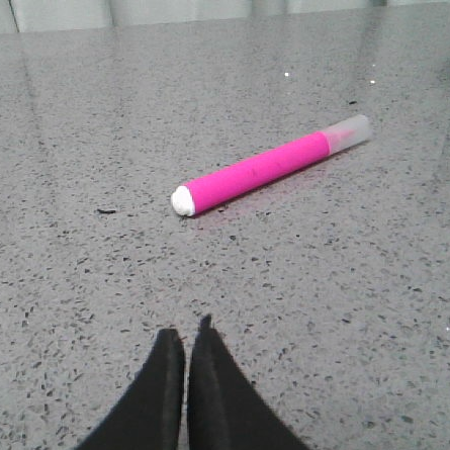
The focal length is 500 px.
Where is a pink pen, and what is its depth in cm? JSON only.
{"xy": [203, 192], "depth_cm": 23.4}
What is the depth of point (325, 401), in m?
0.15
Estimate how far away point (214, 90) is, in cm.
38.0
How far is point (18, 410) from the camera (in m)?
0.16
